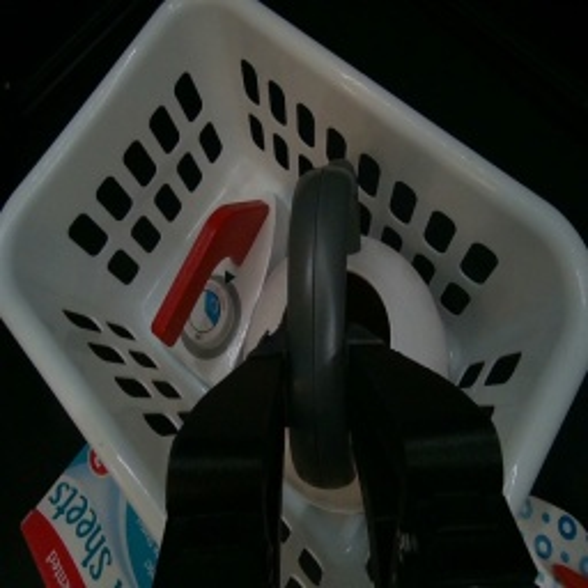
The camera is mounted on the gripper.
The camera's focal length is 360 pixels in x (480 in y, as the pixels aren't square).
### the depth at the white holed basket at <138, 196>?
About 0.250 meters

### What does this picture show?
It shows a black gripper around a dark grey handle above a white plastic basket with household items in it.

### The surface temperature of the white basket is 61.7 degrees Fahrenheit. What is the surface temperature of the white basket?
The white basket's surface temperature is 61.7 degrees Fahrenheit.

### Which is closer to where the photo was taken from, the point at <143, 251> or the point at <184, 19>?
The point at <184, 19>

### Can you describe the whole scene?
A white plastic basket with rows of holes sits on a dark surface, holding a white iron-like item with a red handle and a rounded white object. A black gripper reaches in from the bottom around a dark grey curved handle. Parts of a box with the word "sheets" and something with a blue circle pattern show near the bottom corners.

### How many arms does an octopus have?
An octopus has eight arms.

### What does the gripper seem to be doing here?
Grasping a dark grey handle

